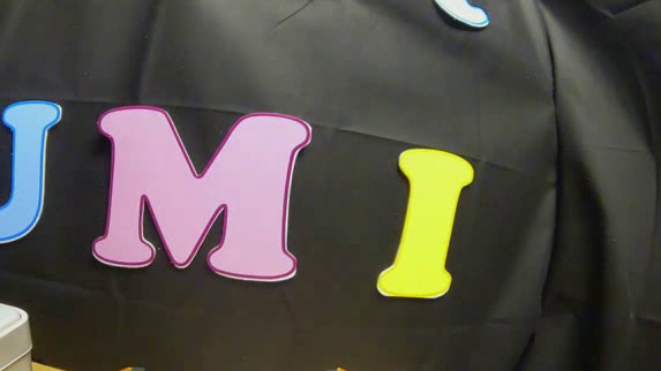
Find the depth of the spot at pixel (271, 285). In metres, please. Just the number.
0.590
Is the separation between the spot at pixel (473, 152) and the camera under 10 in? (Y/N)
N
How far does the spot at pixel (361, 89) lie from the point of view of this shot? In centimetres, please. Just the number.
63.7
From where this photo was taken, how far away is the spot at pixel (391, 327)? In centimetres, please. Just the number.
65.4
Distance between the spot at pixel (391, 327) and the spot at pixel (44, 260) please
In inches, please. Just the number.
26.3
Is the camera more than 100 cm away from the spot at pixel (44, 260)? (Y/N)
N
